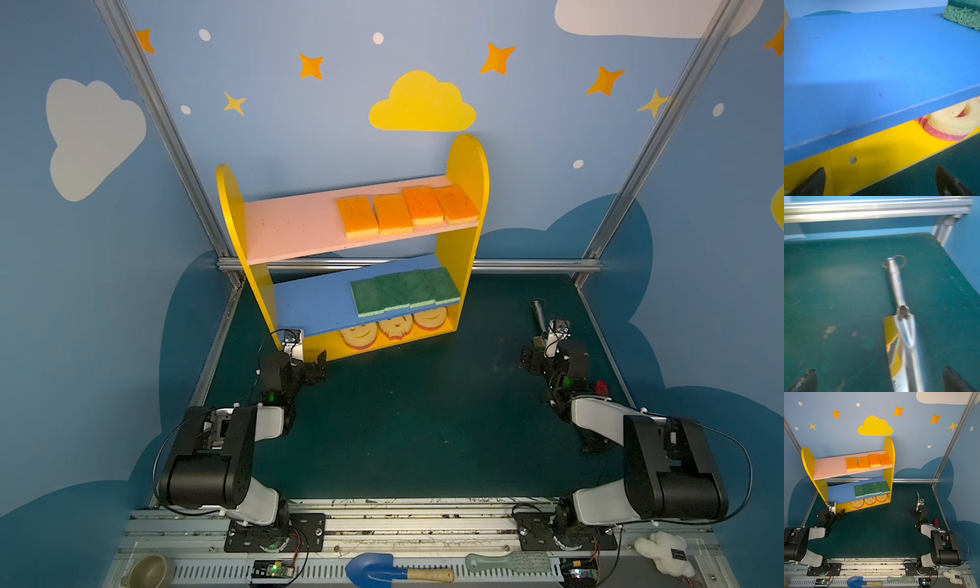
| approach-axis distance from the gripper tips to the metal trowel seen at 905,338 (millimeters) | 83 |
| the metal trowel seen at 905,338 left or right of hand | right |
